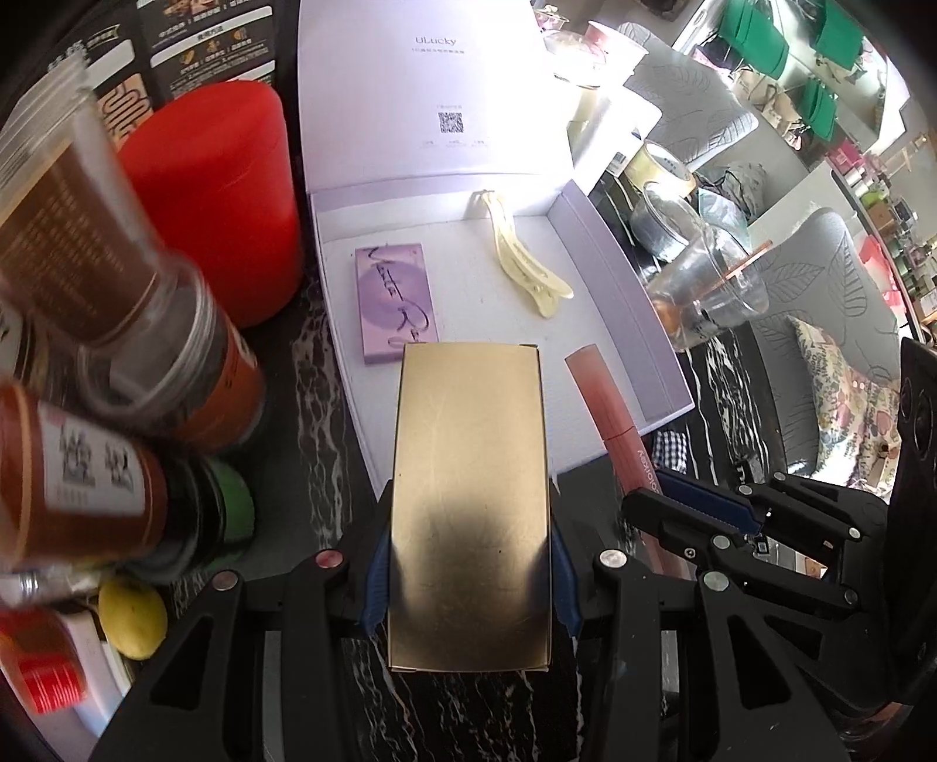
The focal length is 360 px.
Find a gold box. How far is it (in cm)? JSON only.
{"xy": [469, 514], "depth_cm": 9.4}
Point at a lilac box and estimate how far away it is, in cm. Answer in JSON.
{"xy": [395, 305], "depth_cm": 23.5}
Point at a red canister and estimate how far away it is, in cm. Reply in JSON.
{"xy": [206, 165], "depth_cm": 10.0}
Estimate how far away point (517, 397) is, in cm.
10.7
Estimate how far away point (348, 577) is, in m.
0.074
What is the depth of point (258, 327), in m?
0.227
